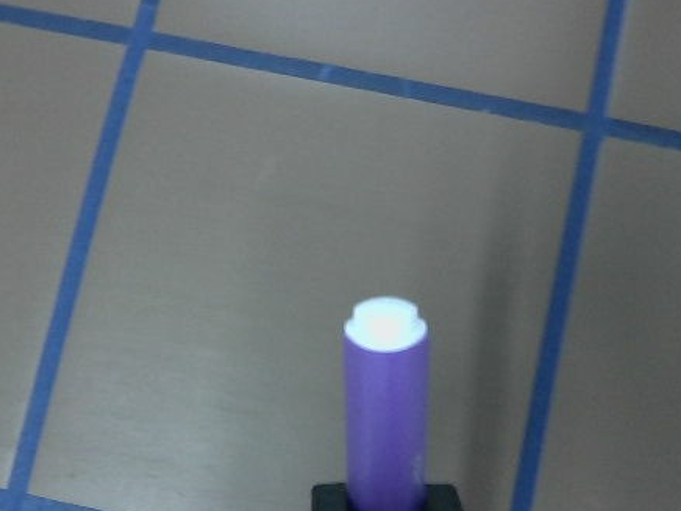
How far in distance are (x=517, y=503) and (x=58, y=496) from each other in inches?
9.38

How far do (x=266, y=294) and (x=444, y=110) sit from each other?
14.8cm

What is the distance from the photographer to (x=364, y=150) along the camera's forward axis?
416mm

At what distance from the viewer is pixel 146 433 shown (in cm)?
37.8

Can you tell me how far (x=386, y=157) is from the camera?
415 mm

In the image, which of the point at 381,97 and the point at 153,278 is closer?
the point at 153,278

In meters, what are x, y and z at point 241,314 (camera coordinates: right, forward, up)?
(-0.054, 0.393, -0.032)

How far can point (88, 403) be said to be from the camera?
1.250 ft

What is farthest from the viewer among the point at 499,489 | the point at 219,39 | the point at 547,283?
the point at 219,39

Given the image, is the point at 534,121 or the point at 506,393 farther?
the point at 534,121

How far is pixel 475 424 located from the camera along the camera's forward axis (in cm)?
38.4

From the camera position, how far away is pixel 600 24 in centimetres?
43.7

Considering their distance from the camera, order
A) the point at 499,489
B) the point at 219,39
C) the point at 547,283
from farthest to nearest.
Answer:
the point at 219,39 → the point at 547,283 → the point at 499,489

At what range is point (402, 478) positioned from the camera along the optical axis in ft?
0.47

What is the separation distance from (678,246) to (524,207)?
8.8 centimetres

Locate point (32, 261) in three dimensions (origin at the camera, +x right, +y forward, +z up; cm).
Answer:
(-17.0, 39.7, -0.3)

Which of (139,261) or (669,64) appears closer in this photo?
(139,261)

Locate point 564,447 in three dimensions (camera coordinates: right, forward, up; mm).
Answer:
(118, 383, -102)

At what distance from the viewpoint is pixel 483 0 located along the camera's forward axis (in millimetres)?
438

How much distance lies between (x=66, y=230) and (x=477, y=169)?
233 millimetres

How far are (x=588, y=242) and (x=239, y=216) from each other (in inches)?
7.69

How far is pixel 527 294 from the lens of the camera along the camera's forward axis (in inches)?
15.75

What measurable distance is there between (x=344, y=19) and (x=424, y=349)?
1.102 ft
